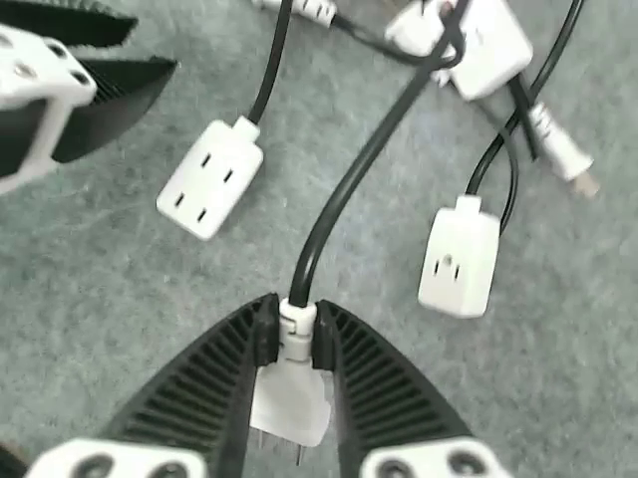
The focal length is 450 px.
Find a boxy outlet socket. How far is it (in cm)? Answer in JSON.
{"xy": [459, 258], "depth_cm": 22.2}
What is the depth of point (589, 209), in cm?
25.2
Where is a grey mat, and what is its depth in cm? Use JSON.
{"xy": [101, 300], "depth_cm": 23.0}
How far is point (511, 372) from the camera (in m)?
0.255
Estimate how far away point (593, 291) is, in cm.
25.6
